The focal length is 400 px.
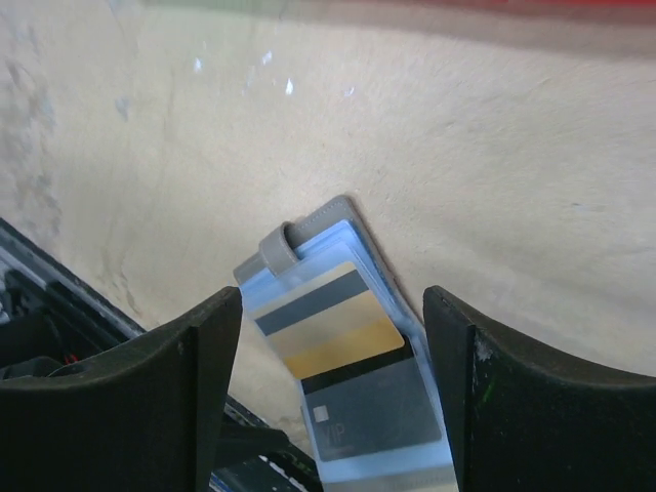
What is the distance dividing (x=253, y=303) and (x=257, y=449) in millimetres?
86

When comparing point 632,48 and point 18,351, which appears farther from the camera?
point 18,351

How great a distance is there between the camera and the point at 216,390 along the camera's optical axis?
0.390 feet

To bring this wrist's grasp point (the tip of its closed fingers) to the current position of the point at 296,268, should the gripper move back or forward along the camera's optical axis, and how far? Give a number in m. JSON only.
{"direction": "forward", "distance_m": 0.075}

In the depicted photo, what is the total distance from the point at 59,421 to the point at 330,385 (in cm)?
19.9

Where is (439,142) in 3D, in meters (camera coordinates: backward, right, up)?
(-0.186, 0.048, 0.050)

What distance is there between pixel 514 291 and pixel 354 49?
0.454 feet

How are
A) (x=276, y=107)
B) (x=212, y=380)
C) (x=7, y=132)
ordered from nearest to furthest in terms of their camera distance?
(x=212, y=380) → (x=276, y=107) → (x=7, y=132)

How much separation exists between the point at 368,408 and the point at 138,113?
0.252m

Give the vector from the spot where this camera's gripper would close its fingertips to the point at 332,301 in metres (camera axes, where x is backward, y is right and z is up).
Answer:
(-0.072, 0.000, -0.012)

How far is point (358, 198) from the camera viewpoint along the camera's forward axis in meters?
0.214

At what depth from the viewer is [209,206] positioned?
272 millimetres

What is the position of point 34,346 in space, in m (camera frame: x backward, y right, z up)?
(-0.381, -0.289, -0.092)

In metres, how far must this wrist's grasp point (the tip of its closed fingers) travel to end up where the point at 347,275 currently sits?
0.061

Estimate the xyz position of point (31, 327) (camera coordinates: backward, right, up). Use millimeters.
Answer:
(-390, -298, -74)

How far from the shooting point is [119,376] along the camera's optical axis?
68 mm

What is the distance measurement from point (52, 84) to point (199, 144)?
17.6 cm

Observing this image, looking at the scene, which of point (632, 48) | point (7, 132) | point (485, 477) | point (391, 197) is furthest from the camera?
point (7, 132)

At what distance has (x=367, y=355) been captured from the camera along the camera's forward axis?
0.735 ft

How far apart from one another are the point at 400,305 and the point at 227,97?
160 millimetres

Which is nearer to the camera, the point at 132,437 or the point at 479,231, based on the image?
the point at 132,437

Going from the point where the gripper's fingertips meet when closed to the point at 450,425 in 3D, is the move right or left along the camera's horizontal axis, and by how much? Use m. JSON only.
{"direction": "right", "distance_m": 0.035}

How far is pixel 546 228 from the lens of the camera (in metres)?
0.171

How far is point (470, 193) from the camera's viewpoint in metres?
0.184

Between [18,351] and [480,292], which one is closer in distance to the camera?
[480,292]

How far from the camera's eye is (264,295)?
0.246m

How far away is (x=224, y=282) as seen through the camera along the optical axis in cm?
28.3
